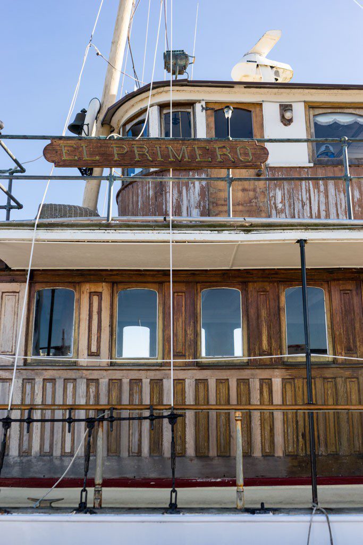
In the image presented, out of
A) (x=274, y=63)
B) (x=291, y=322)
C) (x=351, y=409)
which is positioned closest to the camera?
(x=351, y=409)

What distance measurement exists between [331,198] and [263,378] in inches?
123

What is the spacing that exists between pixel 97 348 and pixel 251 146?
12.2ft

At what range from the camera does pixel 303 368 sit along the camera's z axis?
7586 millimetres

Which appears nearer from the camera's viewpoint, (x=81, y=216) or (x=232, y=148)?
(x=232, y=148)

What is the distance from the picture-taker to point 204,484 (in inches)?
274

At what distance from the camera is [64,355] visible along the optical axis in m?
7.73

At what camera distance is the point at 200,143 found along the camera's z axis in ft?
21.6

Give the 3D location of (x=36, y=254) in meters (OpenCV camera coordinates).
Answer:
(-2.03, -0.26, 7.09)

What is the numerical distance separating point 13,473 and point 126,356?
2280 mm

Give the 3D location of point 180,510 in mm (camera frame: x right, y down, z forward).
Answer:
(-11, 2371, 5051)

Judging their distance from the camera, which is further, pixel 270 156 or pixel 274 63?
pixel 274 63

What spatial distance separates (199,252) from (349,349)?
2815mm

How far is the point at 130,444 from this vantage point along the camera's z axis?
7.41 metres

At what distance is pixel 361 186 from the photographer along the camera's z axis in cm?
827

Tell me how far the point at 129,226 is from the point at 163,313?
1.94 m

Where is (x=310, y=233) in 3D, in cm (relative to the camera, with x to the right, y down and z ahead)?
(162, -49, 638)

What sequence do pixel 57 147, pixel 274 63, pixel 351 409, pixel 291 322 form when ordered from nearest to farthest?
1. pixel 351 409
2. pixel 57 147
3. pixel 291 322
4. pixel 274 63

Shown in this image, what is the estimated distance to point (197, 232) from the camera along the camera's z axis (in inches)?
252

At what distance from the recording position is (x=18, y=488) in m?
6.78

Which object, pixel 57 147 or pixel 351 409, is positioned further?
pixel 57 147

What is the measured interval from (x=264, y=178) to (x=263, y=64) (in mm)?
5978

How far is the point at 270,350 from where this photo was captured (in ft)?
25.2
